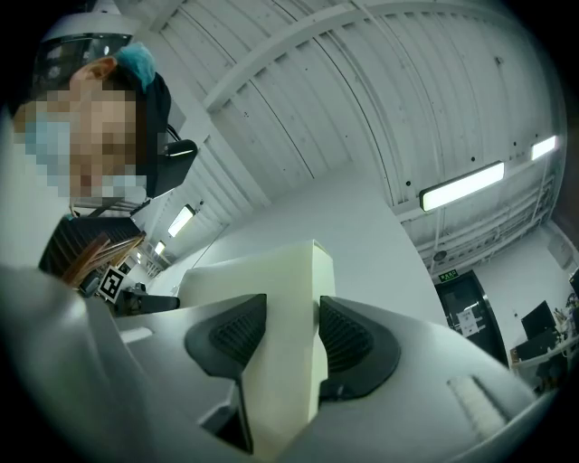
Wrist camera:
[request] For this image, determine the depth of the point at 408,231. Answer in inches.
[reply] The camera is 58.9 in from the point at 408,231.
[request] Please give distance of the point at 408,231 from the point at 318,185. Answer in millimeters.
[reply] I'd say 1418 mm.
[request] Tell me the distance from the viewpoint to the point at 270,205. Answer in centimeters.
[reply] 155.7 cm from the camera.
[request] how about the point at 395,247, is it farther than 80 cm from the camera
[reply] no
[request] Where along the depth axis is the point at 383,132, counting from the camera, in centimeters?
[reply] The depth is 100.7 cm.
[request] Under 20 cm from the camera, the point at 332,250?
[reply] no
